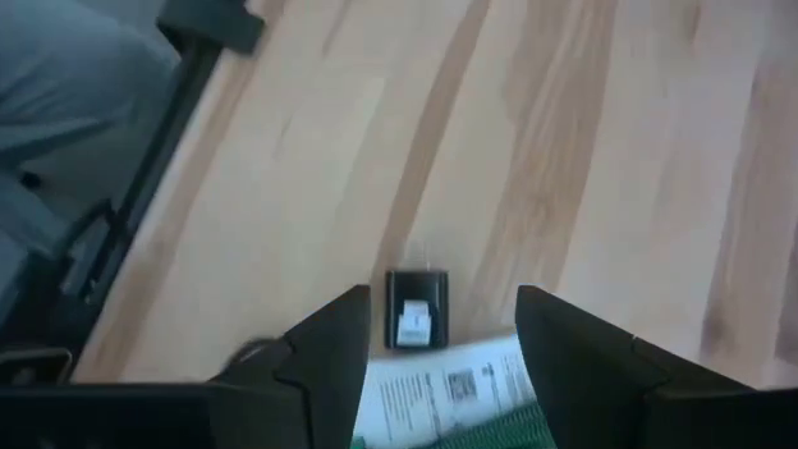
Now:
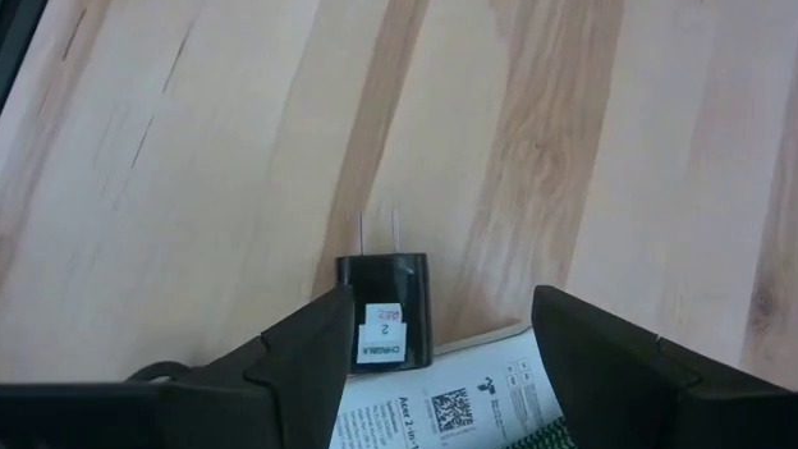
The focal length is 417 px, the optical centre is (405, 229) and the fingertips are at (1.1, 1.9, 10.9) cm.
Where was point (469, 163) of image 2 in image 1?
[483, 210]
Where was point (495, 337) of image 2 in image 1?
[495, 335]
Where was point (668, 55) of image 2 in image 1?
[637, 137]
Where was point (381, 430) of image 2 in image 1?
[411, 395]
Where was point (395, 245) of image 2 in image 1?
[426, 266]
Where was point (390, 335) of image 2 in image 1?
[420, 326]
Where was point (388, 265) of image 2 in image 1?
[420, 278]
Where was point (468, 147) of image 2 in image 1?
[483, 199]
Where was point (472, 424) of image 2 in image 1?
[476, 397]
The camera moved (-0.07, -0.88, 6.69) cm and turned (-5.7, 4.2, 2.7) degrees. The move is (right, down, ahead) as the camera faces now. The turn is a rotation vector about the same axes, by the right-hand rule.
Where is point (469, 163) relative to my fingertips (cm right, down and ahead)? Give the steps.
Same point in image 1: (483, 210)
Lens distortion: small
Without the rotation = (483, 210) rotated by (5.7, -4.2, -2.7) degrees = (450, 166)
Parallax in x = 450 − 469 = -19 px
Pixels from centre = 450 − 405 = 45 px
Depth = (focal length × move right − pixels from centre × move ahead) ÷ parallax = (417 × (-0.07) − 45 × 6.69) ÷ (-19) = (-29.19 − 301.05) ÷ (-19) = -330.24 ÷ (-19) = 17.4 cm
Right of the camera = (x − centre x) × depth ÷ focal length = (469 − 405) × 17.4 ÷ 417 = 2.7 cm
Down from the camera = (y − centre y) × depth ÷ focal length = (163 − 229) × 17.4 ÷ 417 = -2.8 cm
Offset = (right, down, depth) − fingertips = (2.7, -2.8, 17.4) − (1.1, 1.9, 10.9) = (1.6, -4.7, 6.5) cm
Is that point where the fingertips would close? no
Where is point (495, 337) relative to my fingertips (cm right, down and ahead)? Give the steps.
Same point in image 1: (495, 335)
Lens distortion: small
Without the rotation = (495, 335) rotated by (5.7, -4.2, -2.7) degrees = (466, 287)
Parallax in y = 287 − 337 = -50 px
Pixels from centre = 287 − 229 = 58 px
Depth = (focal length × move down − pixels from centre × move ahead) ÷ parallax = (417 × (-0.88) − 58 × 6.69) ÷ (-50) = (-366.96 − 388.02) ÷ (-50) = -754.98 ÷ (-50) = 15.1 cm
Right of the camera = (x − centre x) × depth ÷ focal length = (495 − 405) × 15.1 ÷ 417 = 3.3 cm
Down from the camera = (y − centre y) × depth ÷ focal length = (337 − 229) × 15.1 ÷ 417 = 3.9 cm
Offset = (right, down, depth) − fingertips = (3.3, 3.9, 15.1) − (1.1, 1.9, 10.9) = (2.2, 2.0, 4.2) cm
Is that point where the fingertips would close? no
